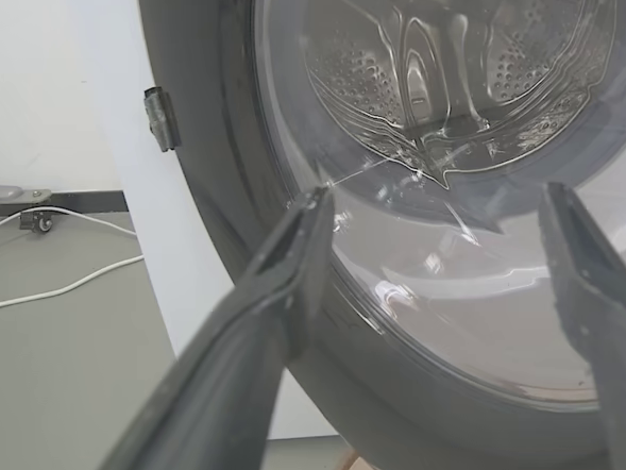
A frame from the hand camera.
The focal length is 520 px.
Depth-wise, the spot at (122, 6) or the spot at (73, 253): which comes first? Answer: The spot at (122, 6)
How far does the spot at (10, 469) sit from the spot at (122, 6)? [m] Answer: 0.615 meters
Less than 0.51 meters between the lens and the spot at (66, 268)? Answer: Nope
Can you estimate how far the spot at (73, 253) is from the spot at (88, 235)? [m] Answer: 0.059 meters
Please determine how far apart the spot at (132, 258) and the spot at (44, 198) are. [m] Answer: 0.285 meters
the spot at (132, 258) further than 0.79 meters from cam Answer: Yep
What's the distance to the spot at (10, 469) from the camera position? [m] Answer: 0.762 meters
